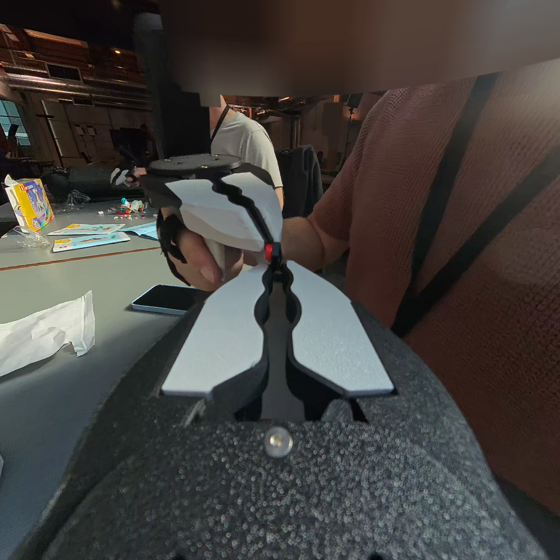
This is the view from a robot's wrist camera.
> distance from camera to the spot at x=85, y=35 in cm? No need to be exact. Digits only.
325
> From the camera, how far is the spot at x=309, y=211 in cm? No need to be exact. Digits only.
121
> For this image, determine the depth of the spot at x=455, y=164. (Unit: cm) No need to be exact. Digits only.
19
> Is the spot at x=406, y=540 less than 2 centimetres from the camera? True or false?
false
